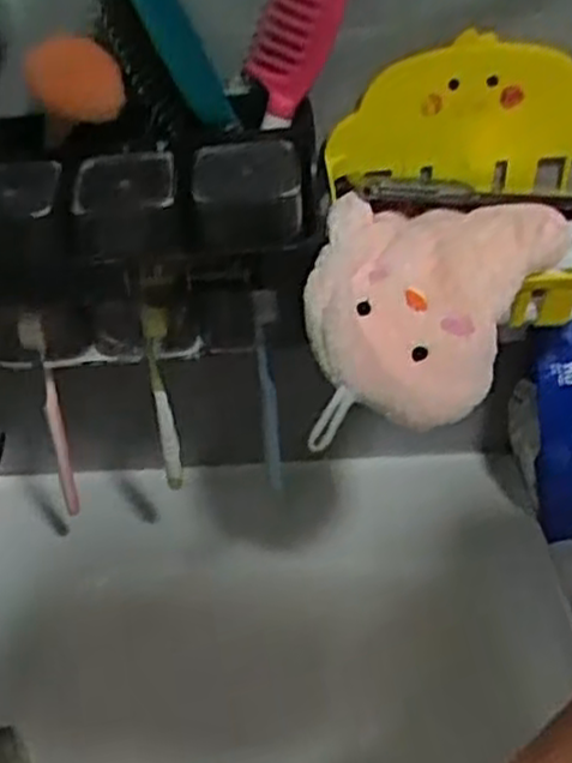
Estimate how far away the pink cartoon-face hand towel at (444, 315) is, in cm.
52.6
